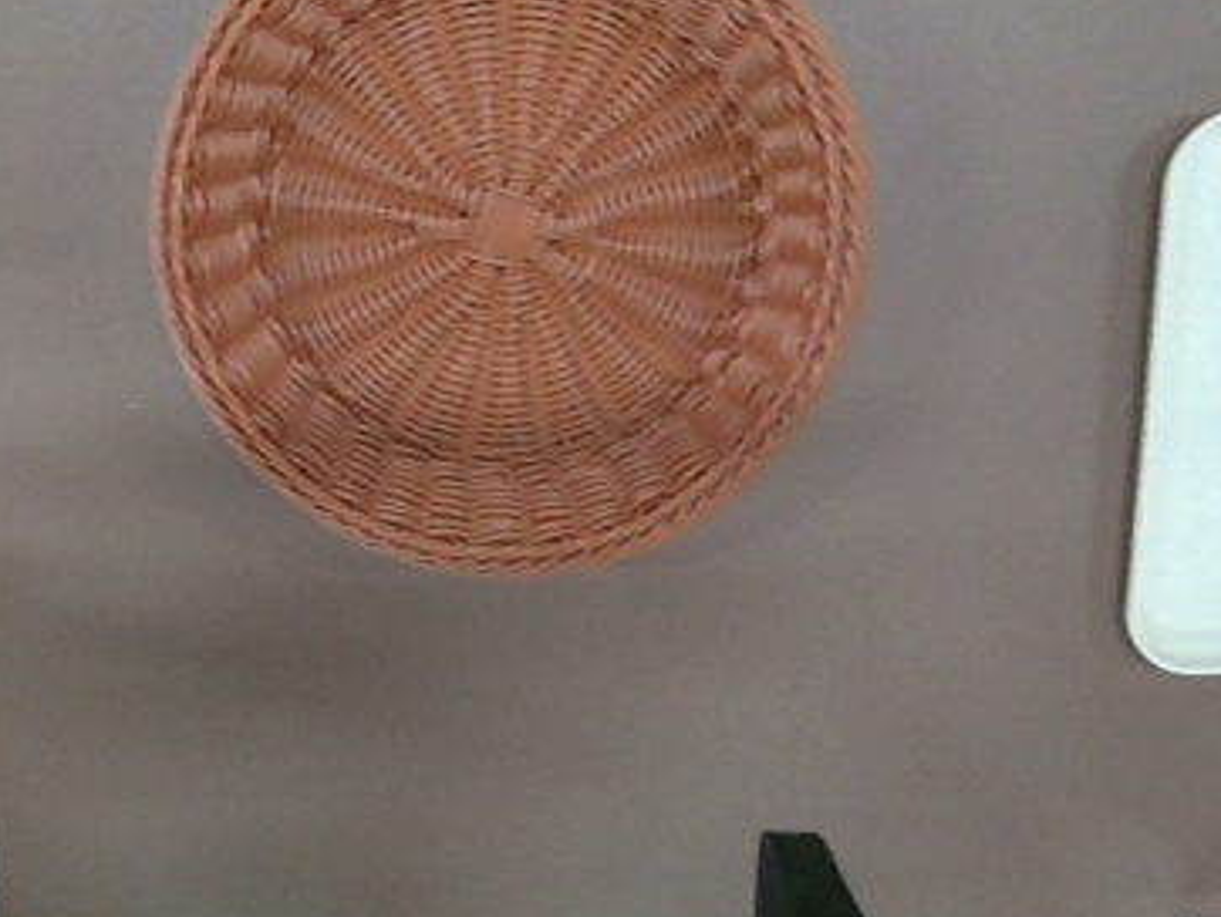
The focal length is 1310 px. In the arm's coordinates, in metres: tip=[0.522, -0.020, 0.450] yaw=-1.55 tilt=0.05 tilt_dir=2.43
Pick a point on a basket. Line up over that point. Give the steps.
Basket: at (514, 193)
Spot straight below the gripper: (479, 354)
Gap right in the image ≈ 0.015 m
Gap up in the image ≈ 0.072 m
Image right, in the arm's axes = (cos(yaw), sin(yaw)) = (cos(-1.55), sin(-1.55)) = (0.021, -1.000)
Image up, in the arm's axes = (-sin(yaw), cos(yaw)) = (1.000, 0.021)
Move = gap right · image right + gap up · image up = 0.015 · (0.021, -1.000) + 0.072 · (1.000, 0.021) = (0.072, -0.013) m
Goal = tip + move = (0.522, -0.020) + (0.072, -0.013) = (0.594, -0.033) m
Distance to move = √(0.072² + (-0.013)²) = 0.073 m
Lined up before the move (within 0.02 m)? 0.073 ≥ 0.02, so no
